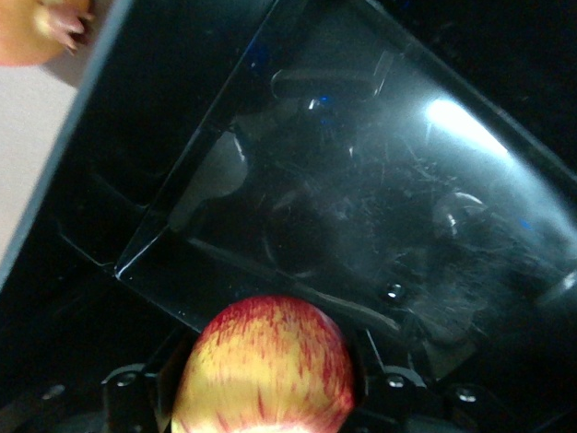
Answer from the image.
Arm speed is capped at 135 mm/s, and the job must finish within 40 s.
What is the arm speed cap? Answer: 135 mm/s
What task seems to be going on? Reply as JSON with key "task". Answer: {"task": "moving an apple into or out of a black bin with a gripper"}
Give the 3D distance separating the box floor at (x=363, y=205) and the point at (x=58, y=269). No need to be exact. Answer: 0.15m
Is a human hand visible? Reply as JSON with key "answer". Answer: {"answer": "no"}
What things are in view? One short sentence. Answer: A red and yellow apple, dark gripper parts, a shiny black bin, and part of a yellowish-orange fruit on a pale surface.
